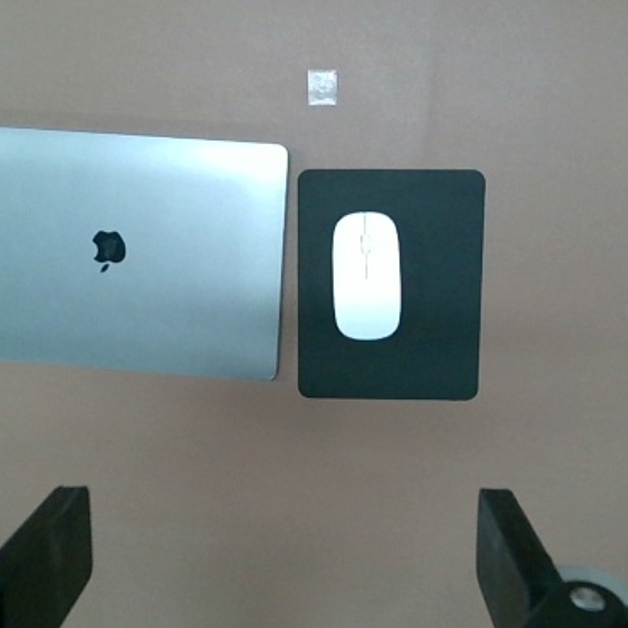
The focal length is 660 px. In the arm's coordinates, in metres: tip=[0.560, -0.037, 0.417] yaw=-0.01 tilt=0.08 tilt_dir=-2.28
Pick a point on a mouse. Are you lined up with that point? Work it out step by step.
Mouse: at (364, 236)
Going straight down, the gripper lands at: (340, 255)
Offset right in the picture ≈ 0.021 m
Offset up in the picture ≈ 0.016 m
Picture right, in the arm's axes = (cos(yaw), sin(yaw)) = (cos(-0.01), sin(-0.01)) = (1.000, -0.010)
Picture up, in the arm's axes = (-sin(yaw), cos(yaw)) = (0.010, 1.000)
Move = offset right · picture right + offset up · picture up = 0.021 · (1.000, -0.010) + 0.016 · (0.010, 1.000) = (0.021, 0.016) m
Target = tip + move = (0.560, -0.037) + (0.021, 0.016) = (0.581, -0.021) m
Length of the move = √(0.021² + 0.016²) = 0.026 m
Lined up (within 0.02 m)? 0.026 ≥ 0.02, so no
